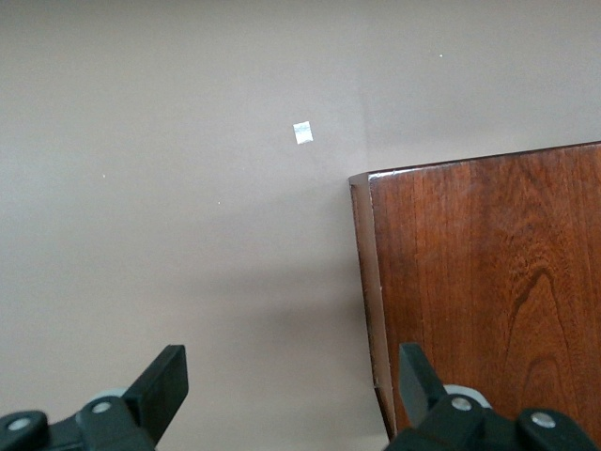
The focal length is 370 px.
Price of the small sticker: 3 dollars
Distance between the point at (109, 320) and the box seen at (488, 281) please
~55.2 cm
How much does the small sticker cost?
3 dollars
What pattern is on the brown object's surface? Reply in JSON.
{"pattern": "wood grain"}
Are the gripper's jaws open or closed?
Open
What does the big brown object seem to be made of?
It seems to be made of wood or a wood-look veneer.
camera distance: the point at (109, 320) less than the box seen at (488, 281)? True or false?
False
